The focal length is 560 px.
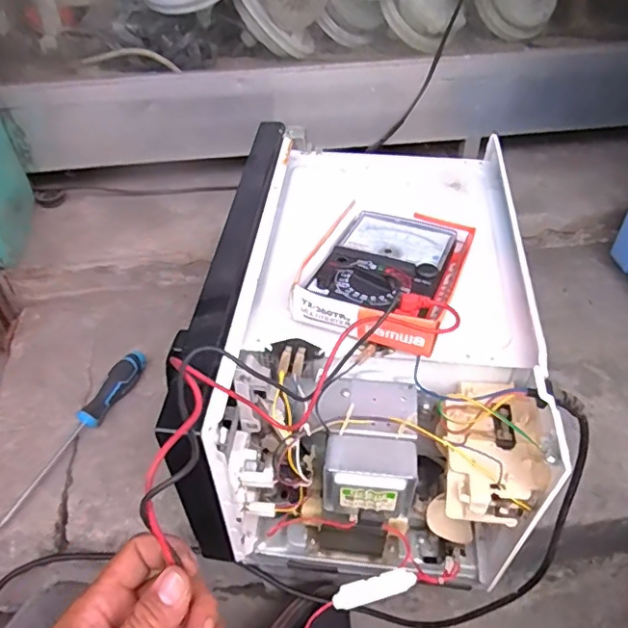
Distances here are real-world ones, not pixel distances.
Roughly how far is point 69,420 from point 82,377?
7.6cm

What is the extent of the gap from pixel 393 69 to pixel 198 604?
79.2cm

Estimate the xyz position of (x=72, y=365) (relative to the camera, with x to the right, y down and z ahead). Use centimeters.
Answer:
(-33.2, 7.1, 77.2)

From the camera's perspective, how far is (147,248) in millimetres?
839

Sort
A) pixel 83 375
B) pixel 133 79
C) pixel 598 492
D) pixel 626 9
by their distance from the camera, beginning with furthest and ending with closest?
pixel 626 9 > pixel 133 79 > pixel 83 375 > pixel 598 492

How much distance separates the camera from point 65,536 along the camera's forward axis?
0.617 m

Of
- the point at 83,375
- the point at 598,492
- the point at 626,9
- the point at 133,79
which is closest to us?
the point at 598,492

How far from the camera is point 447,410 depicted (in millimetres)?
469

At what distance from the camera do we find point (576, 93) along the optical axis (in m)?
0.950

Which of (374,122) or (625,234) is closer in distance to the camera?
(625,234)

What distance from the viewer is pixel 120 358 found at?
764 millimetres

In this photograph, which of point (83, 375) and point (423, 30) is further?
point (423, 30)

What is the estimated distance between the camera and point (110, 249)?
0.828 meters

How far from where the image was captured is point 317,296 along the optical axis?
462 millimetres

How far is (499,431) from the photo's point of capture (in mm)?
453

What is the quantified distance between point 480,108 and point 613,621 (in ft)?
2.562

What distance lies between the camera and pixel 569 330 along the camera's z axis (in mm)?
806

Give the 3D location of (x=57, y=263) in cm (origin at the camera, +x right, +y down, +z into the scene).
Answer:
(-37.9, -7.5, 82.9)

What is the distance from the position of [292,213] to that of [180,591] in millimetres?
406

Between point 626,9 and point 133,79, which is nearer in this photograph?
point 133,79

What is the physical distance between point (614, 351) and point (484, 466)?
460 millimetres

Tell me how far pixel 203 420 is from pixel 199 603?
124mm

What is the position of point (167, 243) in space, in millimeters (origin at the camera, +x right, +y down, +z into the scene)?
(-223, -108, 853)
